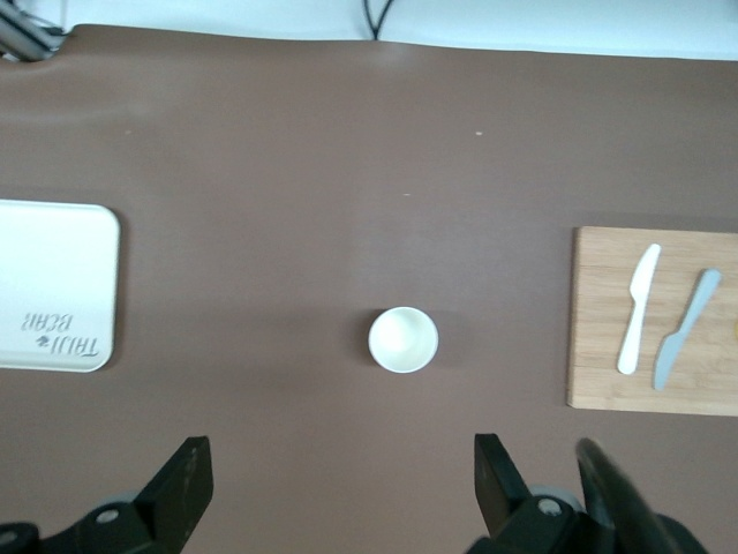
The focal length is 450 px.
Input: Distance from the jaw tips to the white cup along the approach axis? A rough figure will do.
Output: 16 inches
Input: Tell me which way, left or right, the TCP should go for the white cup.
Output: Right
